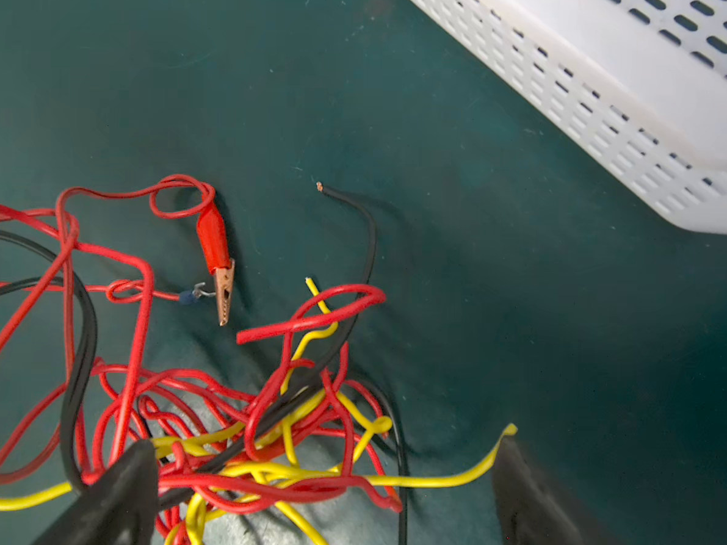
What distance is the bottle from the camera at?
I can't find the bottle in this picture.
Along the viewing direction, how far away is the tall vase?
I can't answer that: there isn't a tall vase in the photo.
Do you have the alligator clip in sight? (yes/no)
Yes.
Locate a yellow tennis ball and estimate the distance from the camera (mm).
I can't find the yellow tennis ball in this picture.
